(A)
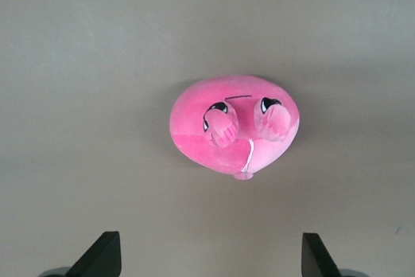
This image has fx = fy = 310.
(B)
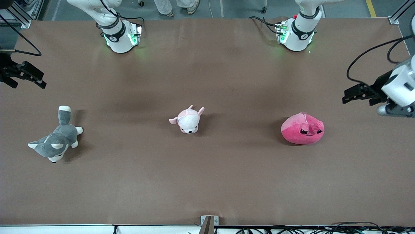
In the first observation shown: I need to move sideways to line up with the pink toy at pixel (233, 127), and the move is 1.4 cm to the right.
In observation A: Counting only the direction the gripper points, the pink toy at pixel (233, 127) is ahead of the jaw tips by 18.4 cm.
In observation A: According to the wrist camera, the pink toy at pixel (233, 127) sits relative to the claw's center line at 5.5 cm up.
